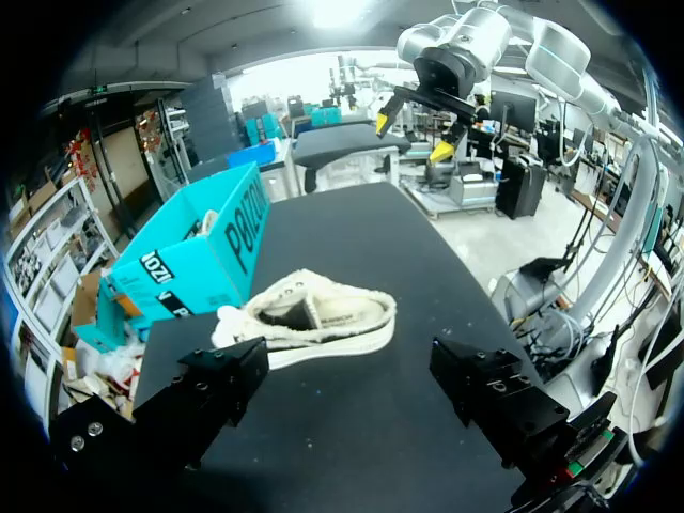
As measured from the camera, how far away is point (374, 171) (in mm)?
2788

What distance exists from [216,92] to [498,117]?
239.3cm

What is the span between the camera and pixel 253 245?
1.545 feet

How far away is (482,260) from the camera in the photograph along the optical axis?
55.72 inches

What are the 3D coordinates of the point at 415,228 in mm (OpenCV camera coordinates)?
(153, -80, 500)

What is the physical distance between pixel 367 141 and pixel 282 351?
133.6 centimetres

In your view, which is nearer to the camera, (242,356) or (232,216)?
(242,356)

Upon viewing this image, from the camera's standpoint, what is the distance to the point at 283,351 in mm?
270

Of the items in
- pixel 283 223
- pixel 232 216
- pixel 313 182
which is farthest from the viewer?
pixel 313 182

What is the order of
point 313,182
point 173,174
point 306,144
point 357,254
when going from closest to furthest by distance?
point 357,254 → point 313,182 → point 306,144 → point 173,174

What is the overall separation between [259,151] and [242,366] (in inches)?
56.62

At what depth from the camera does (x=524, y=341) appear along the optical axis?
2.580ft

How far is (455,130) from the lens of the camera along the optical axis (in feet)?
0.798

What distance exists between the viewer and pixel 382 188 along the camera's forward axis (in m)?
0.679

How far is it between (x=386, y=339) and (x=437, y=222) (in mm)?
1723

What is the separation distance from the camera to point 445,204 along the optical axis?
1.868 m

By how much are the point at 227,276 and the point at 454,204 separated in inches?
78.59

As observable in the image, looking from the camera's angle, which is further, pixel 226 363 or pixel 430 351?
pixel 430 351

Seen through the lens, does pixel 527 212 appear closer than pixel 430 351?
No

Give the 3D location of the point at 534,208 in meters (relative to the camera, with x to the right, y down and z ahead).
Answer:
(1.937, -0.561, 1.709)

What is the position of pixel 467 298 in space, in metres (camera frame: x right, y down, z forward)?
(0.197, 0.059, 0.335)

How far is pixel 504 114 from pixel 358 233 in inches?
81.78

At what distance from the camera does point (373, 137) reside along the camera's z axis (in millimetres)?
1368
